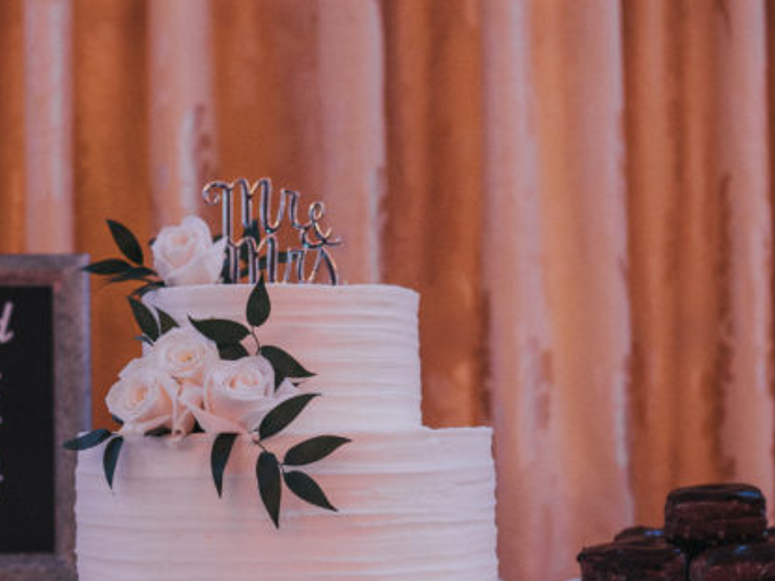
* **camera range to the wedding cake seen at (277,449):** 98 centimetres
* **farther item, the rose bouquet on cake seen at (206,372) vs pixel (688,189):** pixel (688,189)
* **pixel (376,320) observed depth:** 104 centimetres
